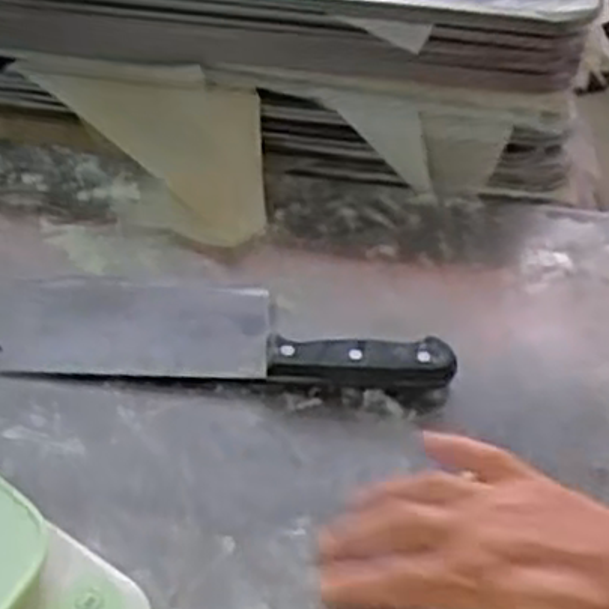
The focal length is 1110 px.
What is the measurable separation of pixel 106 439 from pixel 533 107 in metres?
0.400

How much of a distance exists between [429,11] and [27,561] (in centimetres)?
46.2

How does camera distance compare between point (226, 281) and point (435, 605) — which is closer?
point (435, 605)

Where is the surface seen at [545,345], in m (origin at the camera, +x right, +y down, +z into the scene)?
(0.149, 0.025, 0.696)

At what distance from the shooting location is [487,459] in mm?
557

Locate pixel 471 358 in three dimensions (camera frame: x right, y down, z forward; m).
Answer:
(0.101, 0.033, 0.677)

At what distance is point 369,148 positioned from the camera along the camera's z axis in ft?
2.720

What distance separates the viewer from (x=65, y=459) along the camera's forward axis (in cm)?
59.9

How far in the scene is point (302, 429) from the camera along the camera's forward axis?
629 mm

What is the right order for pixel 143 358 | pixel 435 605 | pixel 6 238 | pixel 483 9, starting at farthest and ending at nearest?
pixel 483 9, pixel 6 238, pixel 143 358, pixel 435 605

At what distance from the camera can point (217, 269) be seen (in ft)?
2.312

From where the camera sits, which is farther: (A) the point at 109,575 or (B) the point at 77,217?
(B) the point at 77,217

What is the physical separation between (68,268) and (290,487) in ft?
0.689

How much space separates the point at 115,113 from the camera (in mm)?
799

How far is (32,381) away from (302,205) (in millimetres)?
233

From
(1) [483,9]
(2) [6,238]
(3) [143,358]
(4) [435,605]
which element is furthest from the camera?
(1) [483,9]

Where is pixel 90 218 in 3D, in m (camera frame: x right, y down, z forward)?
(-0.144, -0.058, 0.742)

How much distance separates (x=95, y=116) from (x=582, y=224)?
357 mm

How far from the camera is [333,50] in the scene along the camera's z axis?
0.792 m

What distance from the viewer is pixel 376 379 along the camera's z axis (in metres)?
0.647

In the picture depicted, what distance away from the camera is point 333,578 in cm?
54.0

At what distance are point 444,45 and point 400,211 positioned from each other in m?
0.121

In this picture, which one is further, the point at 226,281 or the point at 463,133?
the point at 463,133
